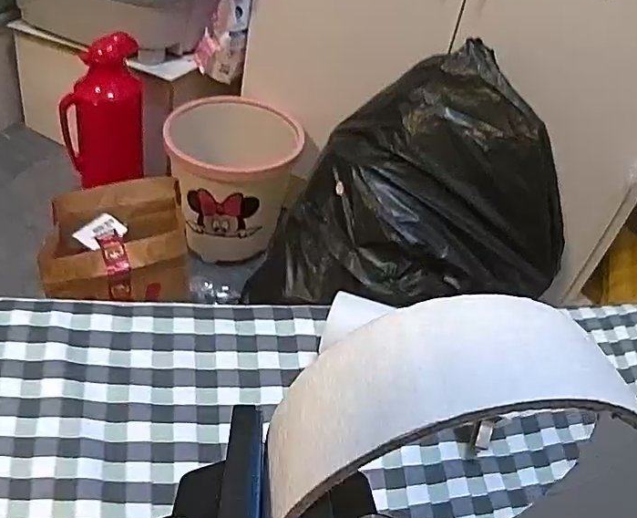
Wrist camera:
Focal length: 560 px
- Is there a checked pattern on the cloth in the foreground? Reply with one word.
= Yes
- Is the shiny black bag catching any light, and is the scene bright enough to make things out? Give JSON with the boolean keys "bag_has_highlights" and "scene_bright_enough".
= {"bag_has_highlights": true, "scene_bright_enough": true}
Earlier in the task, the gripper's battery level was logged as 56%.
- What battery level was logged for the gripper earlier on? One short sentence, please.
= The gripper's battery level was logged as 56%.
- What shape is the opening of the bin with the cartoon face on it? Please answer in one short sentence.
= The bin's opening is round.
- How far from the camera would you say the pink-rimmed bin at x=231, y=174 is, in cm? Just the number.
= 84.9
